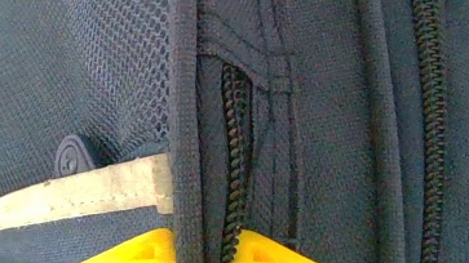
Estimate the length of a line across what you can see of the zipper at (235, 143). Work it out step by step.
True size ≈ 3.2 cm
Opposite edges: (235, 253), (236, 69)
Size in the image = √((236 − 235)² + (253 − 69)²) = 184 px
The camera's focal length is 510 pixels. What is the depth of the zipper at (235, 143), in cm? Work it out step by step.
Depth = focal length × true size / size in the image = 510 × 3.2 / 184 = 8.9 cm
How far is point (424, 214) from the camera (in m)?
0.12
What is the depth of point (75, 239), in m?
0.12
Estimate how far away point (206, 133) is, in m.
0.09
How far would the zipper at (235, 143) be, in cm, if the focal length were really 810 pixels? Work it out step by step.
Depth = focal length × true size / size in the image = 810 × 3.2 / 184 = 14.1 cm
